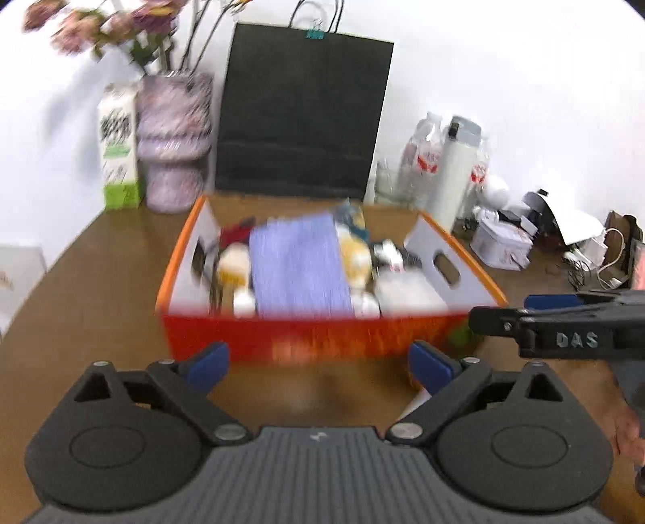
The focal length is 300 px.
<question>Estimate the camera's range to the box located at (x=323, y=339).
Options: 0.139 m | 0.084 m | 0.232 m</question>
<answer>0.232 m</answer>
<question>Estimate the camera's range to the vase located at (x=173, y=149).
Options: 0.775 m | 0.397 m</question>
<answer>0.397 m</answer>
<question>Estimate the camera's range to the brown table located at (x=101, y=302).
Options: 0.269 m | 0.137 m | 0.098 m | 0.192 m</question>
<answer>0.269 m</answer>
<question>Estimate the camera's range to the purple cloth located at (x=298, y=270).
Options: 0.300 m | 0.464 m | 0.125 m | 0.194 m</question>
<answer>0.300 m</answer>
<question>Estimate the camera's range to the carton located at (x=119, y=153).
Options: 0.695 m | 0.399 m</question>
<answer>0.399 m</answer>
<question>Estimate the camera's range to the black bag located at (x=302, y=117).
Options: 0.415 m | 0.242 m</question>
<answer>0.415 m</answer>
